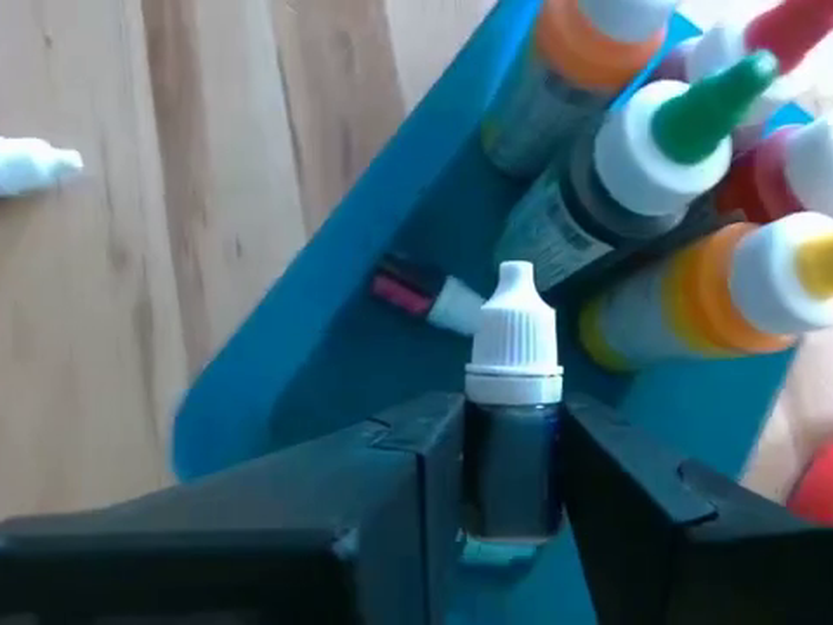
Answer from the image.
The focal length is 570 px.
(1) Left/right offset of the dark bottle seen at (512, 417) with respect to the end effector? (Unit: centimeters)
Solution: left 0.2
